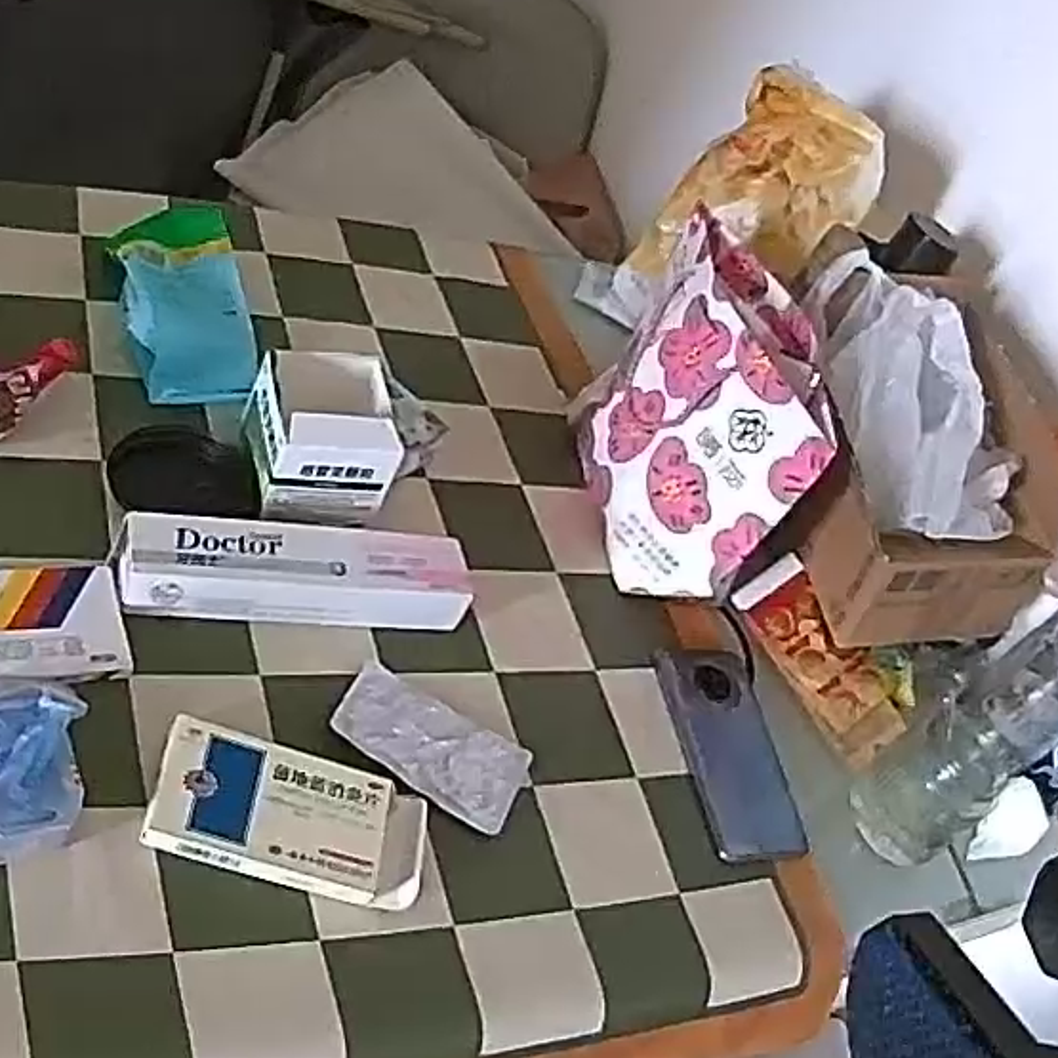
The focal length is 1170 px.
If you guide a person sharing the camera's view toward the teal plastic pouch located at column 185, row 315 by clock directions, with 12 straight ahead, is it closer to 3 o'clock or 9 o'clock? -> 9 o'clock
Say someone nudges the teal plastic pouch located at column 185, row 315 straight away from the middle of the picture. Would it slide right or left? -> left
